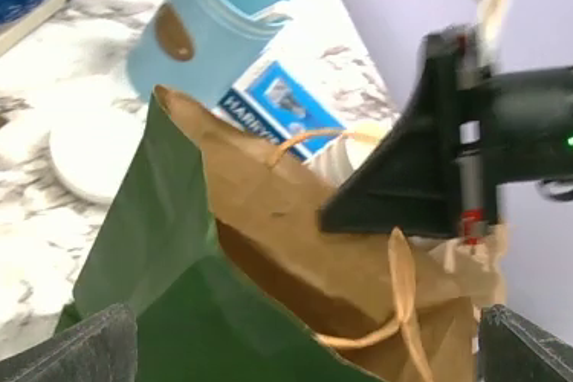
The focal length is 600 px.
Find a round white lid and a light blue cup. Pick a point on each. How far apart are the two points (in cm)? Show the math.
Round white lid: pixel (93, 145), depth ≈ 54.0 cm
Light blue cup: pixel (216, 8), depth ≈ 52.7 cm
Offset across the image ≈ 16.5 cm
Depth offset = 54.0 − 52.7 = 1.3 cm
Total distance = √(offset across the image² + depth offset²) = √(16.5² + 1.3²) = 16.6 cm
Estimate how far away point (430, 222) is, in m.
0.33
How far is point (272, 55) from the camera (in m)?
0.80
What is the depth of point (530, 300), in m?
0.88
